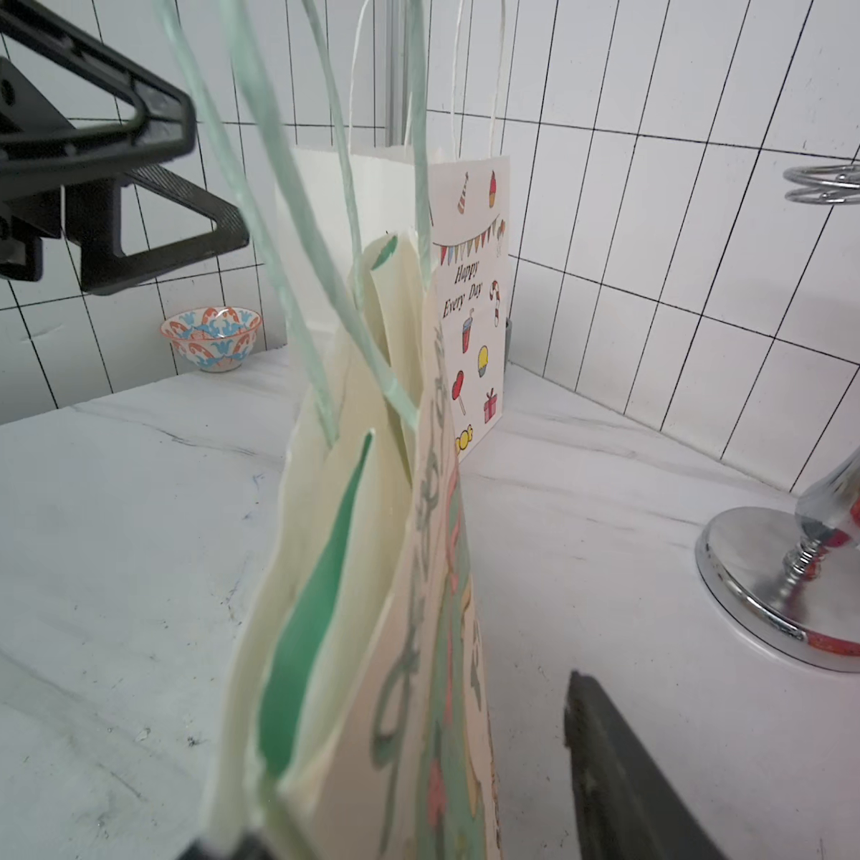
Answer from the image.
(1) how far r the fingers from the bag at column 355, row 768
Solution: 56 millimeters
